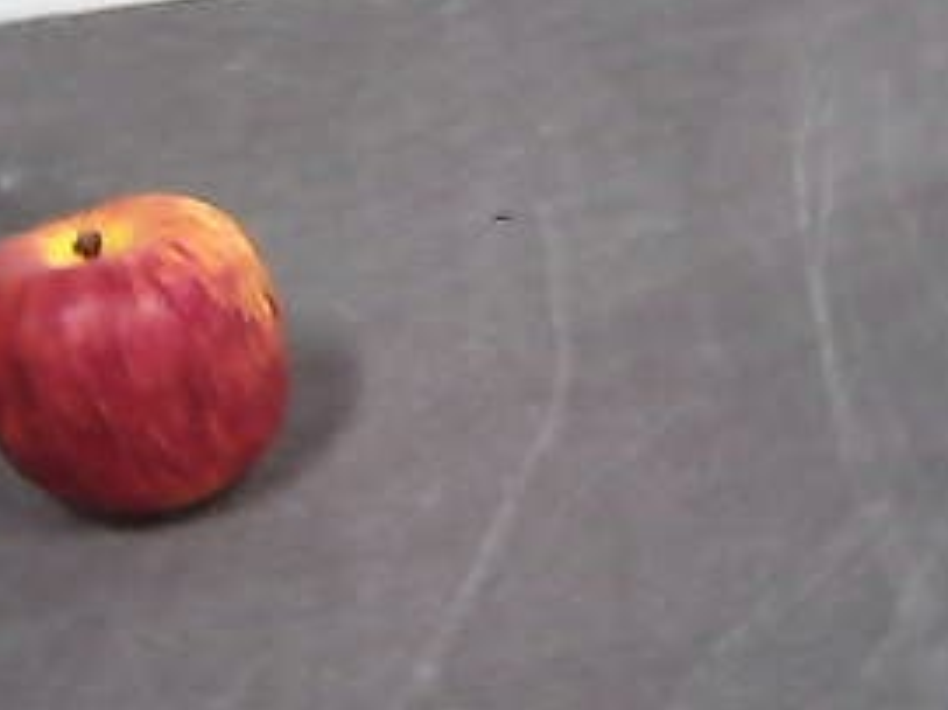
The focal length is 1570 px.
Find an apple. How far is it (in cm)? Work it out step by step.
Position in the image: (120, 348)
Opposite edges: (74, 216), (183, 508)
Span in pixels = sqrt((183 - 74)^2 + (508 - 216)^2) = 312 px
Actual span ≈ 7.2 cm
Depth = focal length * actual span / span in pixels = 1570 * 7.2 / 312 = 36.2 cm
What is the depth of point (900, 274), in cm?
42.8
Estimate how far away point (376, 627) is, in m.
0.33
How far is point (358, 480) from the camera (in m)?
0.38
